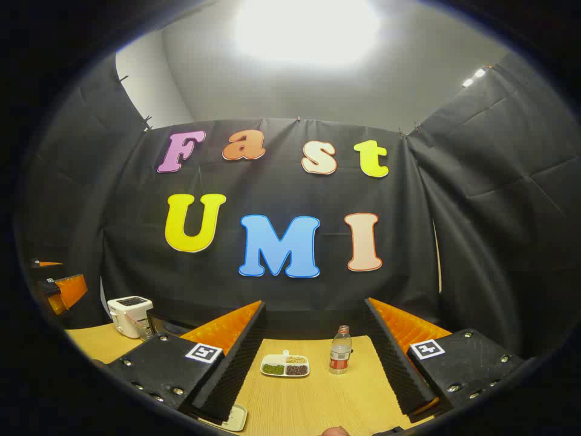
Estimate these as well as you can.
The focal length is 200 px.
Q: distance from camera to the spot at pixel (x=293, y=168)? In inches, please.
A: about 33.3 inches
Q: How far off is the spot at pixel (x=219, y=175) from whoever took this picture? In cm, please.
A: about 82.3 centimeters
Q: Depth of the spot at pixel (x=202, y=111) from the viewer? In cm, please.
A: about 224.3 centimeters
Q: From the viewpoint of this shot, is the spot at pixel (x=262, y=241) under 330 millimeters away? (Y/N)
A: N
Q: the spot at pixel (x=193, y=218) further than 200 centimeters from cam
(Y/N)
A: N
